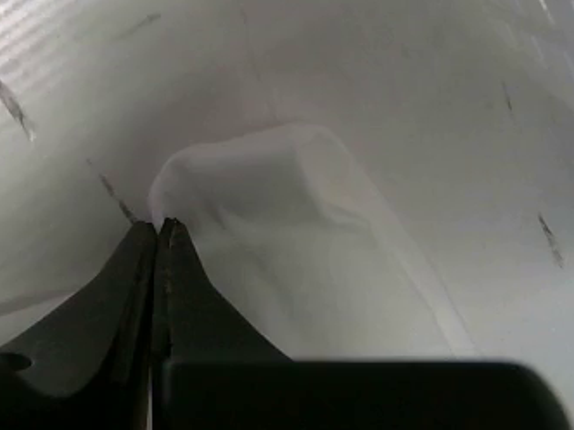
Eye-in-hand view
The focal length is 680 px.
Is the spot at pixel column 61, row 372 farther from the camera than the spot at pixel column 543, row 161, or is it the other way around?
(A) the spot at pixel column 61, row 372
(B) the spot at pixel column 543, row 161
(B) the spot at pixel column 543, row 161
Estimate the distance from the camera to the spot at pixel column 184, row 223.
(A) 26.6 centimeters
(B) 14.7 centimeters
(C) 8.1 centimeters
(B) 14.7 centimeters
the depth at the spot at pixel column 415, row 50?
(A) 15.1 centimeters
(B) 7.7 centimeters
(A) 15.1 centimeters
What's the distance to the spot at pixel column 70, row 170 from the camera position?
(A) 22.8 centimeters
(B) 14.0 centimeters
(B) 14.0 centimeters
